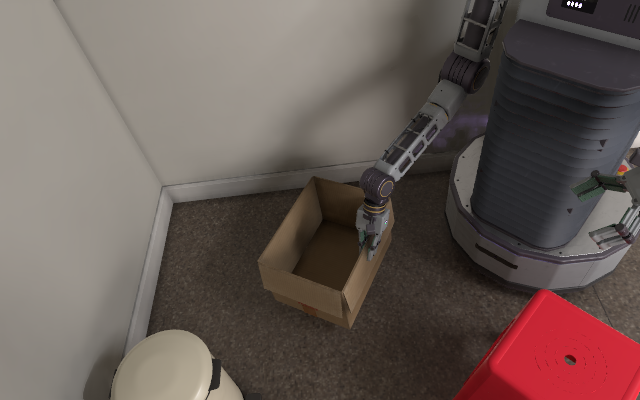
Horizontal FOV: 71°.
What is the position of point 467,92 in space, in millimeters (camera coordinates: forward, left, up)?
(1241, -406, 296)

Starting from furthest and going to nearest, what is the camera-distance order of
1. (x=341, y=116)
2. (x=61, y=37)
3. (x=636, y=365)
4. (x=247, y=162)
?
(x=247, y=162) → (x=341, y=116) → (x=61, y=37) → (x=636, y=365)

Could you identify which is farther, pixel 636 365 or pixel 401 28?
pixel 401 28

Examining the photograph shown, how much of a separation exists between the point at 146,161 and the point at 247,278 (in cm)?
61.1

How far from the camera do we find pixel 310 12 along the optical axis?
1.345 metres

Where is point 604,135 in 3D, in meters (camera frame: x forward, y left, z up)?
(0.963, -0.608, 0.138)

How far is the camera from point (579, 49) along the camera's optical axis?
956 millimetres

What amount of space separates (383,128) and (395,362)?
0.834 metres

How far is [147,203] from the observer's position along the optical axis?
5.675 ft

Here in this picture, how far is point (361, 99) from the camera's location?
1.599m

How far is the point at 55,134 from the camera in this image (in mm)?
1217

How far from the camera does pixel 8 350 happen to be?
3.178 ft

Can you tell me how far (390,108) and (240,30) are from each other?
1.942 feet

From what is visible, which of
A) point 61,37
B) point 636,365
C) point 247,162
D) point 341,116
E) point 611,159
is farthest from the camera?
point 247,162

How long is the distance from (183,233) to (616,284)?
157.5 cm

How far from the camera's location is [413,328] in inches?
57.70

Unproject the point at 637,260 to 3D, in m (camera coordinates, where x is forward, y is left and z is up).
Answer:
(1.523, -1.072, -0.204)

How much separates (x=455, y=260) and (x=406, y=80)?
2.149 ft

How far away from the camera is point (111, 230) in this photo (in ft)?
4.741

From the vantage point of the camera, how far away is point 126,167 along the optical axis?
1.596 meters

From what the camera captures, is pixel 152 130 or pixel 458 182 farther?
pixel 152 130

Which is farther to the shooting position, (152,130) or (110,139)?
(152,130)

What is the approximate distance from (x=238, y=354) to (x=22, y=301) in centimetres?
67.1
